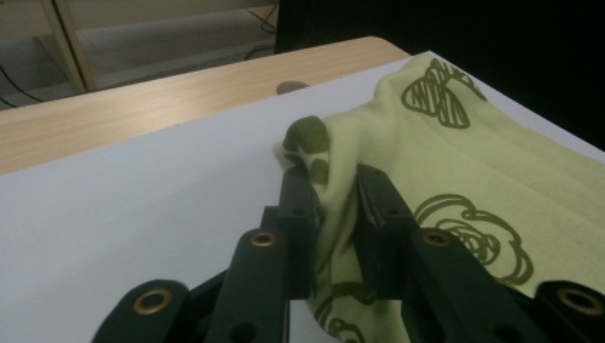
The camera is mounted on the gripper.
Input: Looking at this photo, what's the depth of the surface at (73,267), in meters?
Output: 0.167 m
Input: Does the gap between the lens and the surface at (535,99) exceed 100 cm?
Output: no
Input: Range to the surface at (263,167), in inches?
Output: 9.6 in
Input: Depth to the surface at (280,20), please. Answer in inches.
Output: 48.1 in
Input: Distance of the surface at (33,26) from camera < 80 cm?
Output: no
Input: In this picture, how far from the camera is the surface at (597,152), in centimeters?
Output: 35.9 cm
